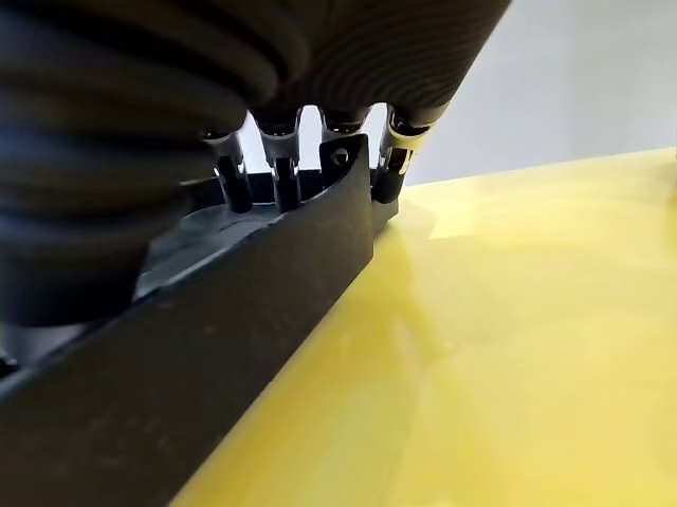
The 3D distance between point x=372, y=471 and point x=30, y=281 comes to 9 cm.
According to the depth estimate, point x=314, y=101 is 8 cm from the camera.
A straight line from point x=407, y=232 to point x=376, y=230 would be 2 cm long.
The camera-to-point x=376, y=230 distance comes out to 20 cm.
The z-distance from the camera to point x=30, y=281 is 5 cm.
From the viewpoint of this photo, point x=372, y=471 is 9 cm away.
